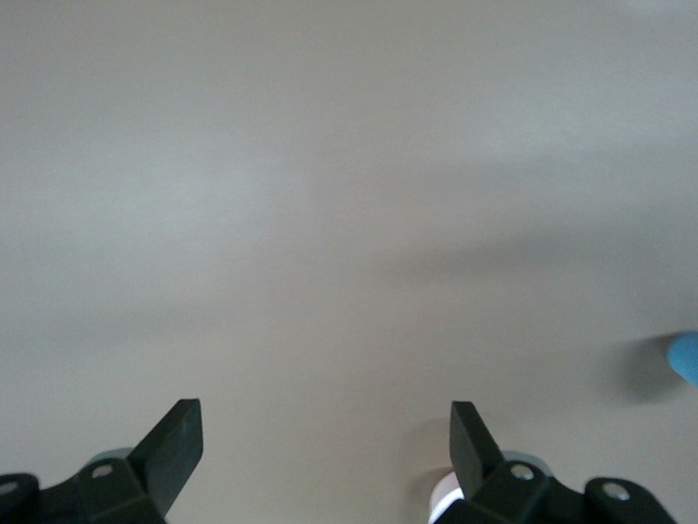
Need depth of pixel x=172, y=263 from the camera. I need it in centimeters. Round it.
47 centimeters
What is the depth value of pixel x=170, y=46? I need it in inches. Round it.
17 inches
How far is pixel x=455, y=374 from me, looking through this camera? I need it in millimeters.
497 millimeters
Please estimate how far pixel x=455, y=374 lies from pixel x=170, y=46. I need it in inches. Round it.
19 inches
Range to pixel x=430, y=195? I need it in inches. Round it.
18 inches
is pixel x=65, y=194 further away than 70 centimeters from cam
no
